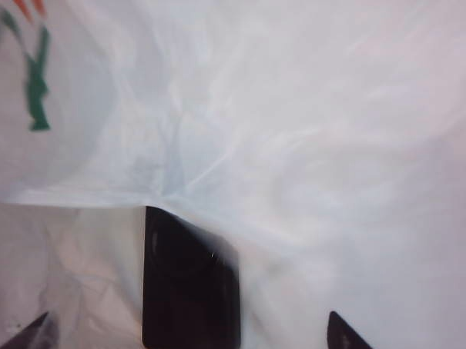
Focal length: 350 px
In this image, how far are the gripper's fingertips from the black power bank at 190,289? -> 14.2cm
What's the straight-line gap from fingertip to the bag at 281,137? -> 16.2cm
